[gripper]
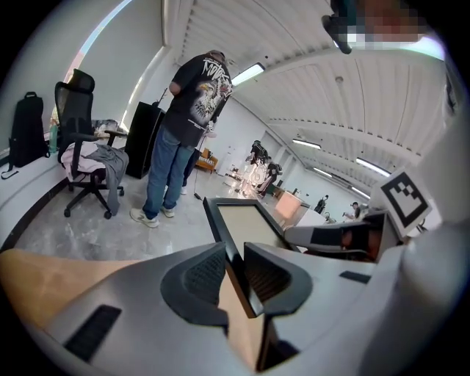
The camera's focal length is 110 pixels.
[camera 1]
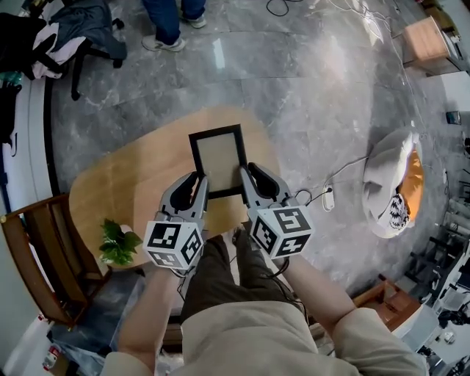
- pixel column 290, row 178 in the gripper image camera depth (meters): 5.8
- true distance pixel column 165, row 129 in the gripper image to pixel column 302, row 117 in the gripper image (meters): 3.7
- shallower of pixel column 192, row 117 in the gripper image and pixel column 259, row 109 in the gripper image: pixel column 192, row 117 in the gripper image
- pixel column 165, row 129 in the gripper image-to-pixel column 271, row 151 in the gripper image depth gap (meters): 4.3
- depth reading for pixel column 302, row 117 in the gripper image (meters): 2.7
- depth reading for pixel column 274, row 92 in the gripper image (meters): 2.3
